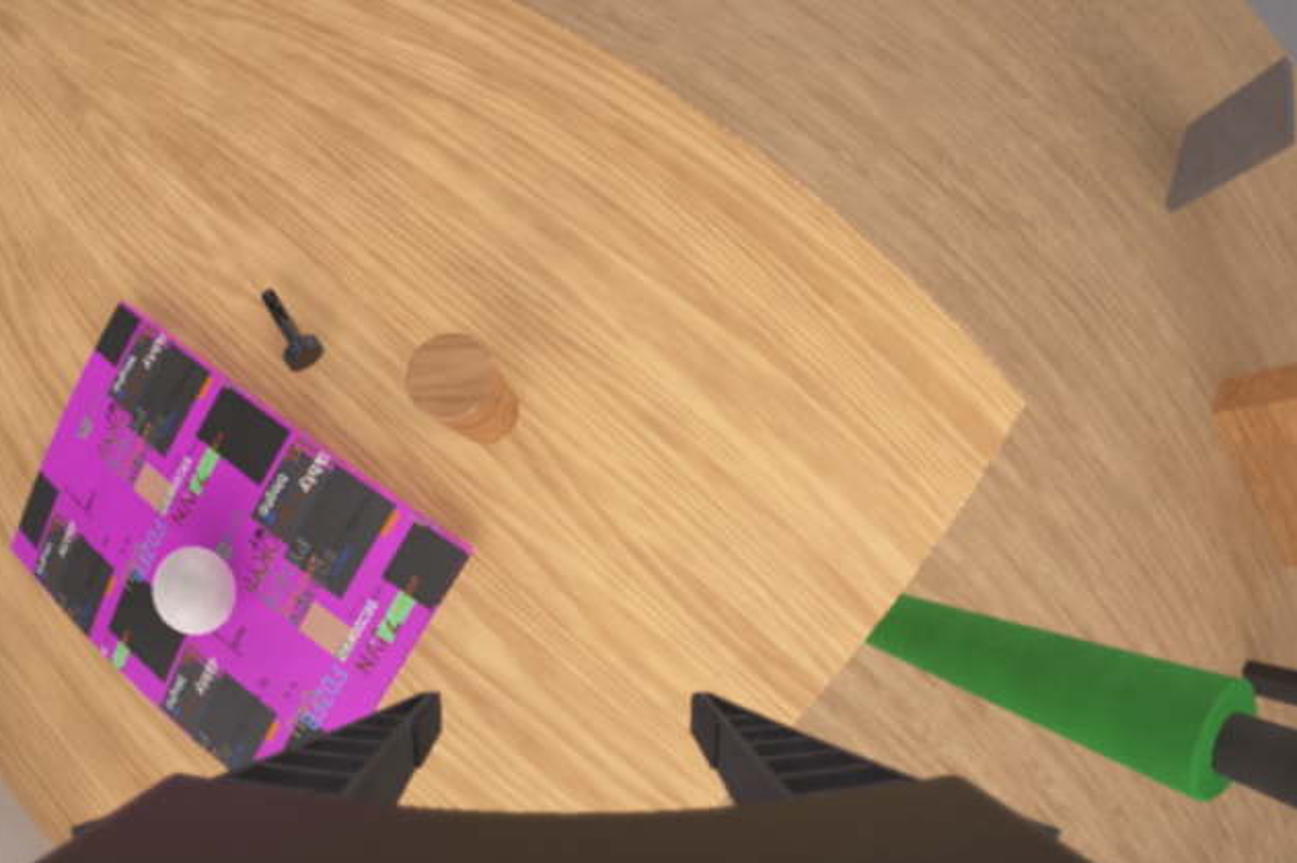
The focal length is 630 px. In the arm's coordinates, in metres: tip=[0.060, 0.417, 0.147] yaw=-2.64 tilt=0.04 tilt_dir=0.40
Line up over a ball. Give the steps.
Ball: at (194, 590)
Where the gripper would land: (578, 629)
Offset right in the picture ≈ -0.161 m
Offset up in the picture ≈ 0.018 m
Picture right, in the arm's axes = (cos(yaw), sin(yaw)) = (cos(-2.64), sin(-2.64)) = (-0.877, -0.481)
Picture up, in the arm's axes = (-sin(yaw), cos(yaw)) = (0.481, -0.877)
Move = offset right × picture right + offset up × picture up = -0.161 × (-0.877, -0.481) + 0.018 × (0.481, -0.877) = (0.150, 0.062) m
New position = tip + move = (0.060, 0.417) + (0.150, 0.062) = (0.210, 0.479) m
Length of the move = √(0.150² + 0.062²) = 0.162 m
Lined up to begin with (within 0.02 m)? 0.162 ≥ 0.02, so no
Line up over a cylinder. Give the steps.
Cylinder: at (461, 389)
Where the gripper would land: (578, 629)
Offset right in the picture ≈ -0.038 m
Offset up in the picture ≈ 0.094 m
Picture right, in the arm's axes = (cos(yaw), sin(yaw)) = (cos(-2.64), sin(-2.64)) = (-0.877, -0.481)
Picture up, in the arm's axes = (-sin(yaw), cos(yaw)) = (0.481, -0.877)
Move = offset right × picture right + offset up × picture up = -0.038 × (-0.877, -0.481) + 0.094 × (0.481, -0.877) = (0.079, -0.064) m
New position = tip + move = (0.060, 0.417) + (0.079, -0.064) = (0.139, 0.353) m
Length of the move = √(0.079² + (-0.064)²) = 0.102 m
Lined up to begin with (within 0.02 m)? 0.102 ≥ 0.02, so no
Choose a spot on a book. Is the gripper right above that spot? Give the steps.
Book: at (245, 500)
Where the gripper would land: (578, 629)
Offset right in the picture ≈ -0.156 m
Offset up in the picture ≈ 0.057 m
Picture right, in the arm's axes = (cos(yaw), sin(yaw)) = (cos(-2.64), sin(-2.64)) = (-0.877, -0.481)
Picture up, in the arm's axes = (-sin(yaw), cos(yaw)) = (0.481, -0.877)
Move = offset right × picture right + offset up × picture up = -0.156 × (-0.877, -0.481) + 0.057 × (0.481, -0.877) = (0.164, 0.025) m
New position = tip + move = (0.060, 0.417) + (0.164, 0.025) = (0.224, 0.442) m
Length of the move = √(0.164² + 0.025²) = 0.166 m
Lined up (within 0.02 m)? 0.166 ≥ 0.02, so no
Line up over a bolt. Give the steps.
Bolt: at (299, 346)
Where the gripper would land: (578, 629)
Offset right in the picture ≈ -0.129 m
Offset up in the picture ≈ 0.128 m
Picture right, in the arm's axes = (cos(yaw), sin(yaw)) = (cos(-2.64), sin(-2.64)) = (-0.877, -0.481)
Picture up, in the arm's axes = (-sin(yaw), cos(yaw)) = (0.481, -0.877)
Move = offset right × picture right + offset up × picture up = -0.129 × (-0.877, -0.481) + 0.128 × (0.481, -0.877) = (0.175, -0.050) m
New position = tip + move = (0.060, 0.417) + (0.175, -0.050) = (0.235, 0.367) m
Length of the move = √(0.175² + (-0.050)²) = 0.182 m
Lined up to begin with (within 0.02 m)? 0.182 ≥ 0.02, so no
